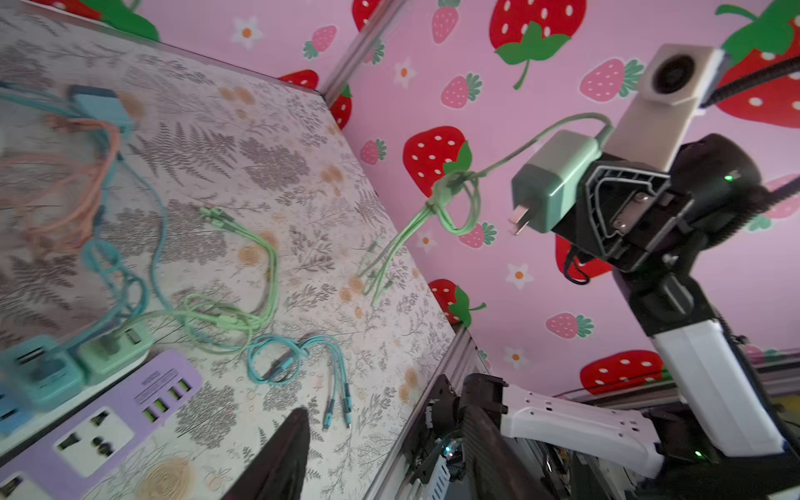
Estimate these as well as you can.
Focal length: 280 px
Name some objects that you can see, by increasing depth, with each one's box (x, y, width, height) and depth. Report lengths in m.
1. purple power strip: [0, 350, 202, 150], 0.247 m
2. pink cable: [0, 118, 120, 140], 0.279 m
3. blue charging cable: [0, 82, 353, 349], 0.294 m
4. blue charger: [69, 85, 65, 57], 0.326 m
5. green charging cable: [118, 207, 160, 148], 0.333 m

